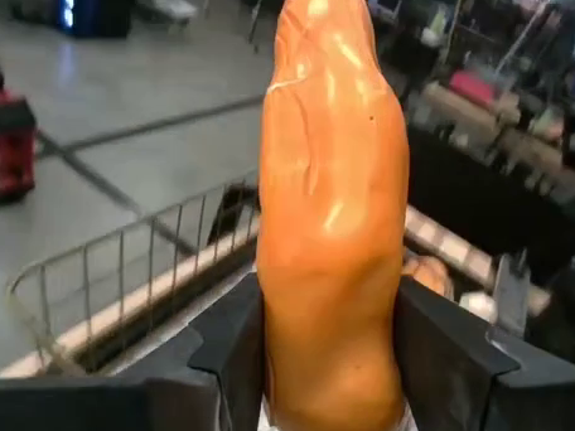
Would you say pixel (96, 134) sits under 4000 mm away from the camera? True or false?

true

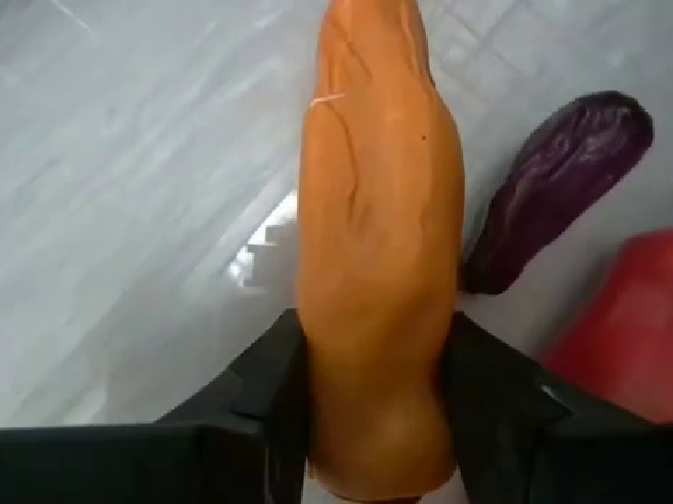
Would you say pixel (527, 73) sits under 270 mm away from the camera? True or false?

true

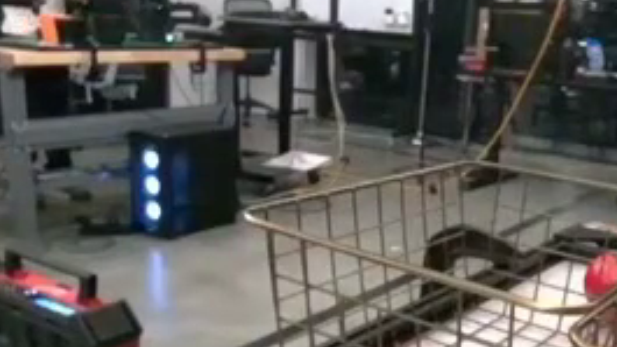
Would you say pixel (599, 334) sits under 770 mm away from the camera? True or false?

true

